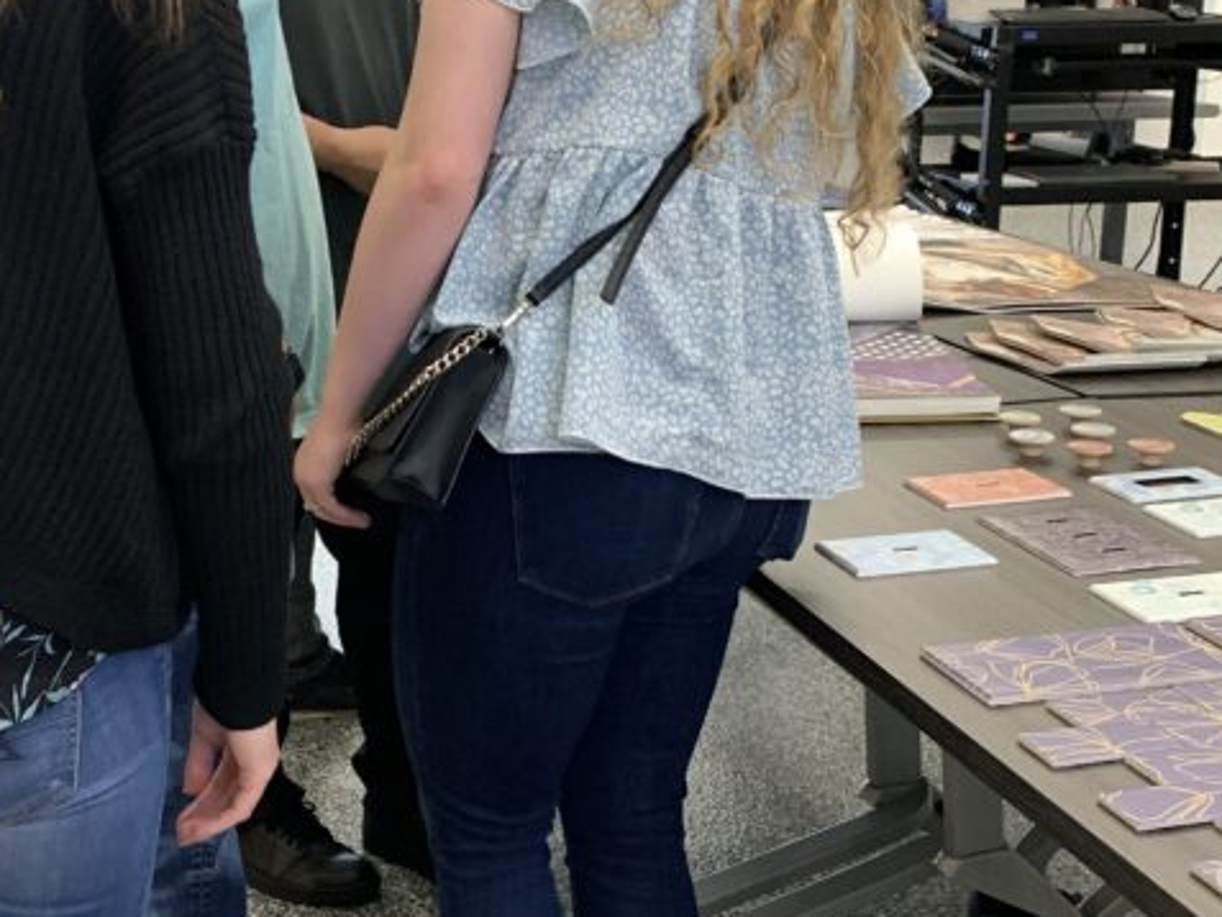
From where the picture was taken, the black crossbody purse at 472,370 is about 2171 mm away.
